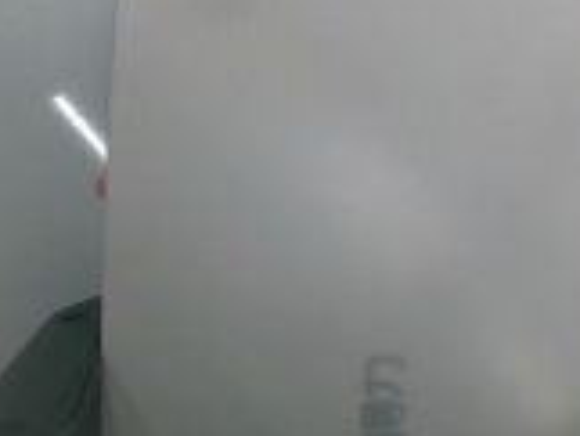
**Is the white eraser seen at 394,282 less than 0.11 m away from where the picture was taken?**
Yes.

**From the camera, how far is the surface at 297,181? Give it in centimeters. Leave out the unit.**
7.6

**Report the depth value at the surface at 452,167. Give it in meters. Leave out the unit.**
0.076

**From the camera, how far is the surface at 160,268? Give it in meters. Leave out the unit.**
0.075

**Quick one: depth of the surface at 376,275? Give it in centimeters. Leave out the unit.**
7.4

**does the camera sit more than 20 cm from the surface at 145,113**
No.

